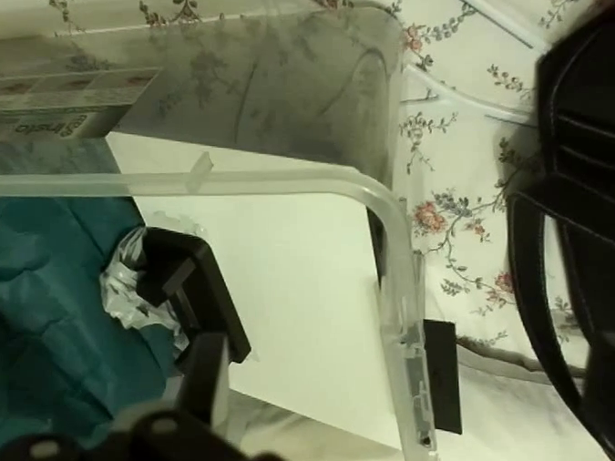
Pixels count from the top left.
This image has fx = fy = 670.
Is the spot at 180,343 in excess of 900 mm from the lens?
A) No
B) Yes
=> A) No
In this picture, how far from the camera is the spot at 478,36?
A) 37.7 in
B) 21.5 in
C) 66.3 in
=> B) 21.5 in
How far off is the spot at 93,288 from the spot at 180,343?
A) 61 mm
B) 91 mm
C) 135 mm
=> B) 91 mm
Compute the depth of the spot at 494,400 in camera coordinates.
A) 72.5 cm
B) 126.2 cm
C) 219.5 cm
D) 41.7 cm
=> A) 72.5 cm
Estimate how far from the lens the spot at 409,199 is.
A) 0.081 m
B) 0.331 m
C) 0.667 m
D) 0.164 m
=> C) 0.667 m
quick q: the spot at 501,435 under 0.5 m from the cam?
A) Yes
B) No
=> B) No
